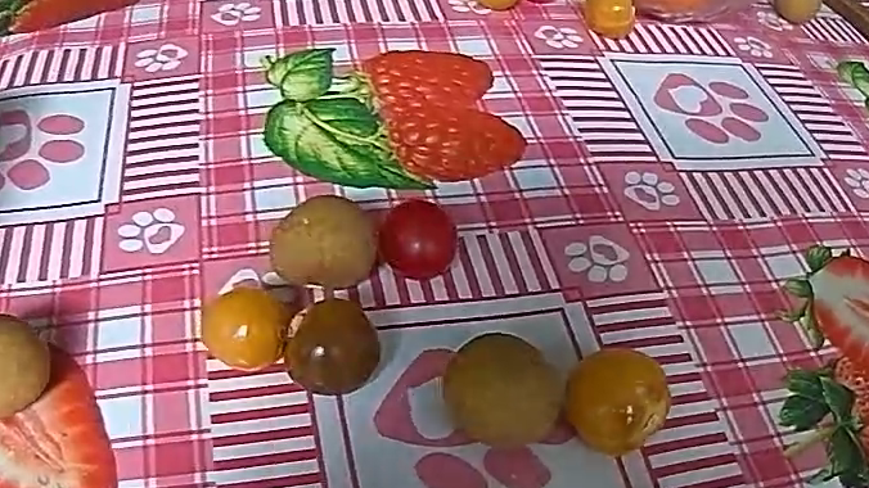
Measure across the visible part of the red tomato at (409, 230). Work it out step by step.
Actual span ≈ 2.2 cm
Opposite edges: (389, 210), (446, 267)
Span in the image = √((446 − 389)² + (267 − 210)²) = 81 px
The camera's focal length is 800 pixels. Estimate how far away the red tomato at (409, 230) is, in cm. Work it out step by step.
Distance = focal length × actual span / span in the image = 800 × 2.2 / 81 = 21.7 cm
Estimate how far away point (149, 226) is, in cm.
21.9
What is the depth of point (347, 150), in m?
0.247
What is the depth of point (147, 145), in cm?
24.0
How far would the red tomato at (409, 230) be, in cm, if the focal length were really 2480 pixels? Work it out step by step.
Distance = focal length × actual span / span in the image = 2480 × 2.2 / 81 = 67.4 cm
